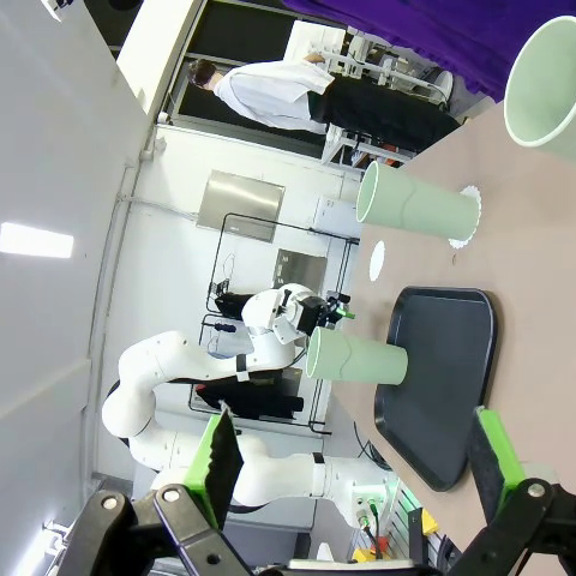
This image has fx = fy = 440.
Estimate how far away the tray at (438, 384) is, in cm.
63.0
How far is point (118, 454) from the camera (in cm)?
414.1
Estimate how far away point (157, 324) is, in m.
4.13
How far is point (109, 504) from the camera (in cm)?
9.2
